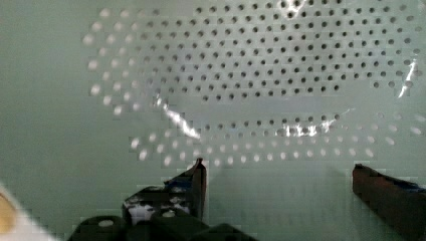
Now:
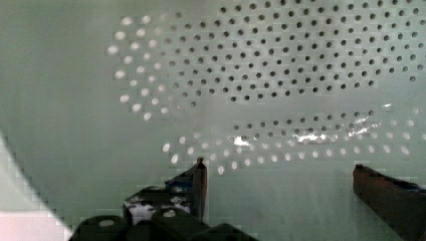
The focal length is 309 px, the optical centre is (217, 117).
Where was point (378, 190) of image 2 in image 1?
on the gripper
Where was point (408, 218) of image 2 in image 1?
on the gripper
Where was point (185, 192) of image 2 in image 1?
on the gripper
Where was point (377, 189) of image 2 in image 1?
on the gripper
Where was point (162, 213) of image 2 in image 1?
on the gripper
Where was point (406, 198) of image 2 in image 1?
on the gripper
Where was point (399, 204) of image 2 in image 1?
on the gripper
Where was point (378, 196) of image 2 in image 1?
on the gripper
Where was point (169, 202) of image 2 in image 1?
on the gripper
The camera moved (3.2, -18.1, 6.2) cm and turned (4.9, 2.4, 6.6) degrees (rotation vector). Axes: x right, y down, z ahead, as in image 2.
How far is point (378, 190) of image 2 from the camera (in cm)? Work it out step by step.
Match in image 1: it moves with the camera, so can't triangulate
Depth by eye ≈ 14.8 cm
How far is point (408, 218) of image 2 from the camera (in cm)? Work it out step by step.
Match in image 1: it moves with the camera, so can't triangulate
Depth by eye ≈ 12.4 cm
